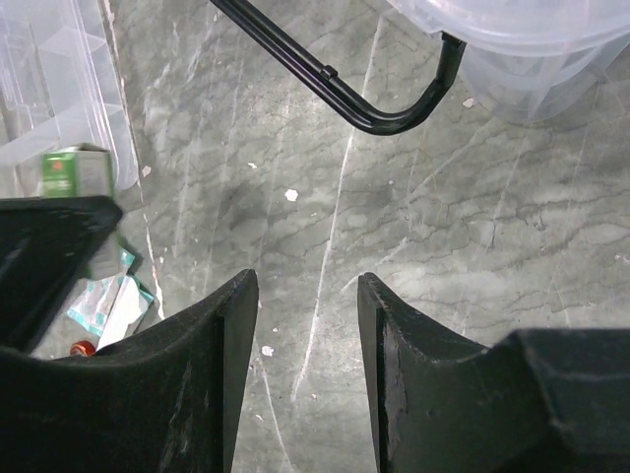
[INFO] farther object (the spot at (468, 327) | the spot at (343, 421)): spot at (343, 421)
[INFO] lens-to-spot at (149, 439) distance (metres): 0.064
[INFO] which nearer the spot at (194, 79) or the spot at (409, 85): spot at (409, 85)
